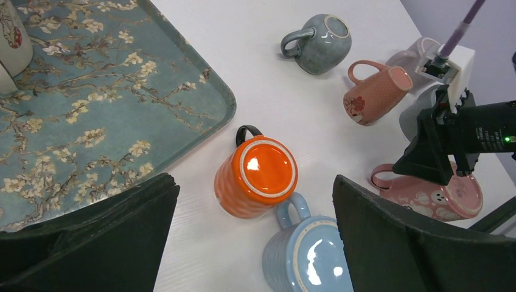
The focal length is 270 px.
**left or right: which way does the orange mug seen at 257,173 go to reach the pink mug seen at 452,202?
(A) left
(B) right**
B

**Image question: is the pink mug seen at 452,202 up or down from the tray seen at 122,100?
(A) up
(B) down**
B

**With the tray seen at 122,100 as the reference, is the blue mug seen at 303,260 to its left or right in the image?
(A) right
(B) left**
A

